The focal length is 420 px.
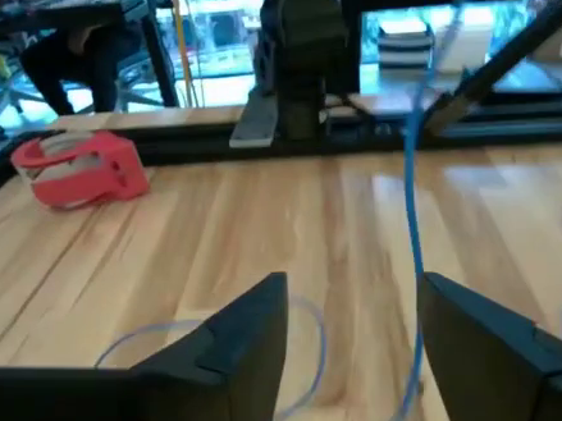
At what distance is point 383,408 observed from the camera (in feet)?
0.769

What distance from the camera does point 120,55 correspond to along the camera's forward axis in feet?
7.378

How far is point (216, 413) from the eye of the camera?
0.053 metres

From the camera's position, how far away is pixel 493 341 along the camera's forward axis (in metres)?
0.063

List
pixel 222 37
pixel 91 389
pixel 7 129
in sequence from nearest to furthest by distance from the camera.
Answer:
pixel 91 389 → pixel 7 129 → pixel 222 37

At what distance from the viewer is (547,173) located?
1.337 ft

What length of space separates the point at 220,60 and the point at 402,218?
129.08 inches

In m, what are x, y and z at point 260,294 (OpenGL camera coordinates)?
(-0.004, -0.018, -0.088)

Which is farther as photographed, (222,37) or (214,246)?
(222,37)

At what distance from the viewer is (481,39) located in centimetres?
277.1

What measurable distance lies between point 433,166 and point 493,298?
0.189m

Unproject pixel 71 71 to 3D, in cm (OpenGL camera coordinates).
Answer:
(-112.8, 75.1, -230.7)

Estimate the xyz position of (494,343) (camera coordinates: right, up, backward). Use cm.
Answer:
(3.4, -2.1, -6.3)

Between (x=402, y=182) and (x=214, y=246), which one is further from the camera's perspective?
(x=402, y=182)

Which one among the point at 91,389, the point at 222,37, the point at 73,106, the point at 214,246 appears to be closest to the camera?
the point at 91,389

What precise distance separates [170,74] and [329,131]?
1.914 metres

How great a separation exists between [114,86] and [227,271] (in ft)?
7.601

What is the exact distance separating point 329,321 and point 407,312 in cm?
5.6

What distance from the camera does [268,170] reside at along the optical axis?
0.472 meters

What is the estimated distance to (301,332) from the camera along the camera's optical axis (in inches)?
11.29

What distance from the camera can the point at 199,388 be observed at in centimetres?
4.7

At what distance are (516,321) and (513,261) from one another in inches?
11.24

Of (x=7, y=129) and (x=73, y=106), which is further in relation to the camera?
(x=7, y=129)
